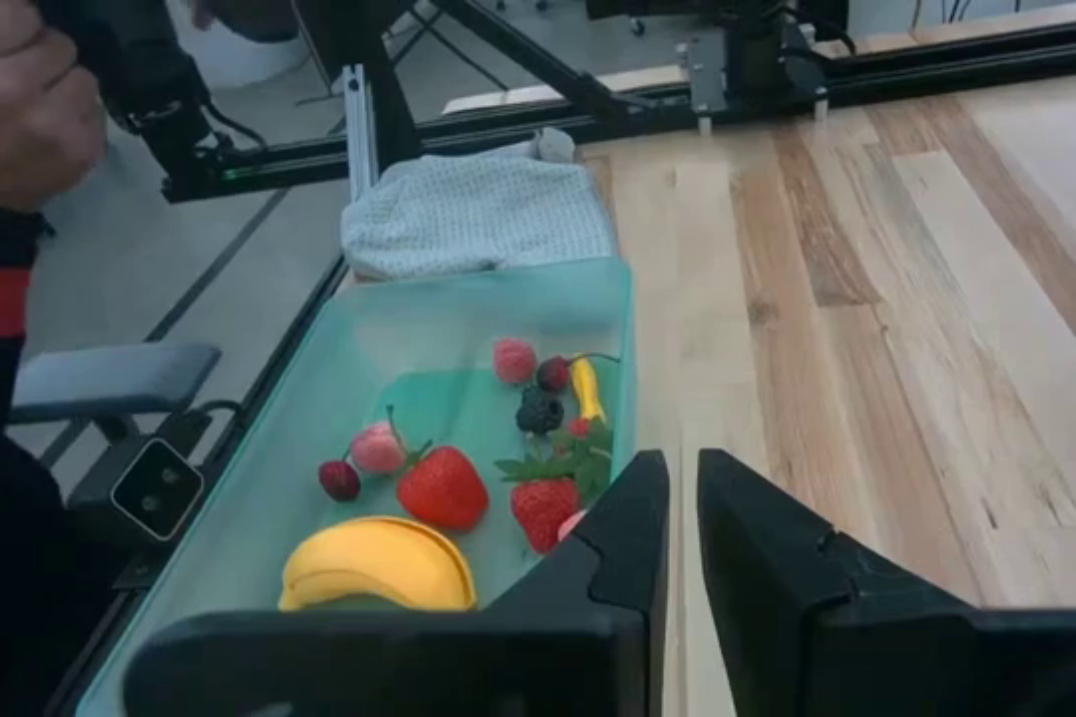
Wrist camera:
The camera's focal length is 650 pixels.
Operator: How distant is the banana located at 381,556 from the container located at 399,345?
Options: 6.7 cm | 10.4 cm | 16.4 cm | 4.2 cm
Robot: 16.4 cm
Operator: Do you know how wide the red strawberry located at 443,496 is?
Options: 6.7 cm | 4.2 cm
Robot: 4.2 cm
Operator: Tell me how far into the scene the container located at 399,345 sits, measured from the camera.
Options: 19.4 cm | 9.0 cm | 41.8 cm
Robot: 41.8 cm
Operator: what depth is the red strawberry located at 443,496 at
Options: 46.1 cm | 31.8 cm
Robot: 31.8 cm
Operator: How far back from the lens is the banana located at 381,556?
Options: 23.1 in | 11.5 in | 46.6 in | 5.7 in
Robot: 11.5 in
